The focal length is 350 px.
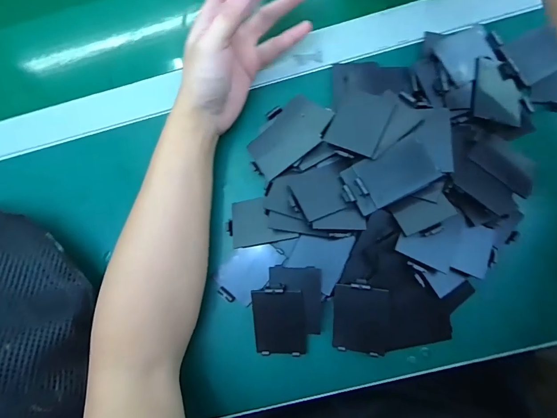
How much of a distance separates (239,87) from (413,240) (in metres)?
0.21

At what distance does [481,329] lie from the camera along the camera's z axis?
1.032 feet

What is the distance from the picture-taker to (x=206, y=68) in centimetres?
28.7

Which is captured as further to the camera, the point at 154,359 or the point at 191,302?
the point at 191,302

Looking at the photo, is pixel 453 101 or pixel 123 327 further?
pixel 453 101

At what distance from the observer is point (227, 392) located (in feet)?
1.03

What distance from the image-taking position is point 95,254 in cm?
34.3

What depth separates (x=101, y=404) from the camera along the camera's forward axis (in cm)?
25.5

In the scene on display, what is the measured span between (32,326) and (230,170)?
0.21 m

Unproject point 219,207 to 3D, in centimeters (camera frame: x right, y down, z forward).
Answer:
(-5.7, -0.1, 33.8)

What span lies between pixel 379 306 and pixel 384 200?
0.295 feet

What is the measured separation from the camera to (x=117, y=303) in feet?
0.91

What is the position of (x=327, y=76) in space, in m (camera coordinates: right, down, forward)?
(0.047, -0.128, 0.341)

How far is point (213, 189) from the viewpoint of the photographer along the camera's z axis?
33.5cm

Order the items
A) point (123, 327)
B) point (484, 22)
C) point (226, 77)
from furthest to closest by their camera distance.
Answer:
point (484, 22)
point (226, 77)
point (123, 327)

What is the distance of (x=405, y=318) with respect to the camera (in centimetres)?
30.3

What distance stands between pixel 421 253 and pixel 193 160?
20.8cm

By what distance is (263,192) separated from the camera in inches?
12.65

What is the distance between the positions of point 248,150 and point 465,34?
23.3 cm

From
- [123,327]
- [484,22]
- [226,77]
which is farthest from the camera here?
[484,22]

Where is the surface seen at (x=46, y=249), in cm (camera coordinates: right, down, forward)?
(-20.9, 3.7, 31.8)

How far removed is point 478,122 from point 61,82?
37.43 inches
